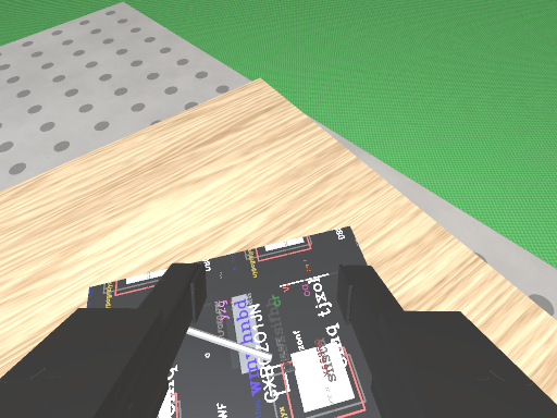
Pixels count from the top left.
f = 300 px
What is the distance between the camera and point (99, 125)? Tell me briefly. Point (99, 125) sits 31 centimeters from the camera.
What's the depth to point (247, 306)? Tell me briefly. From the lens, point (247, 306) is about 18 centimeters away.
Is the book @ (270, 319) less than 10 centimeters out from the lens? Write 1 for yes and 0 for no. 0
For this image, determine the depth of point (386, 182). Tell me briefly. The depth of point (386, 182) is 25 centimeters.
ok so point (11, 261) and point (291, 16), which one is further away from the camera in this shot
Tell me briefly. Comparing point (11, 261) with point (291, 16), the object at greater depth is point (291, 16).
